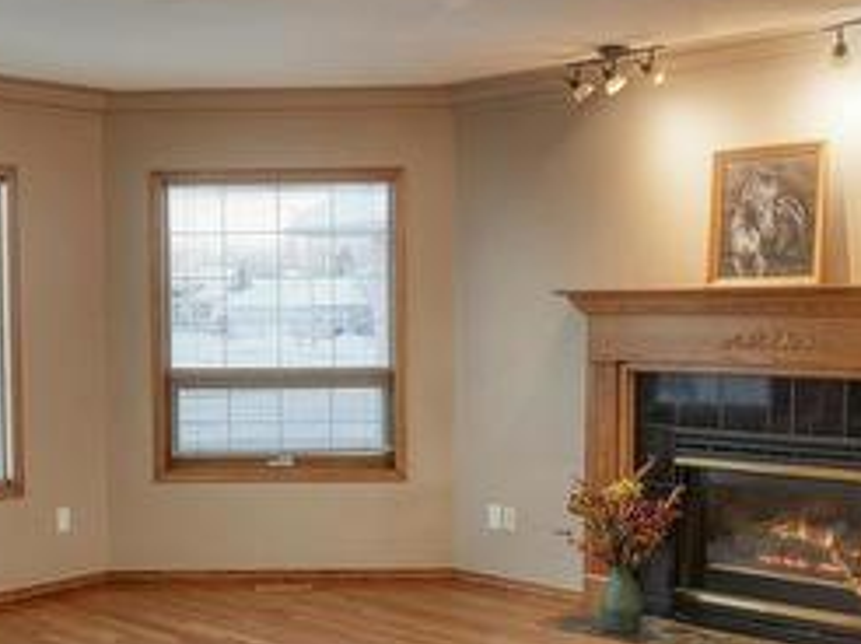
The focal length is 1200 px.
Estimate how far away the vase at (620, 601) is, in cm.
510.9
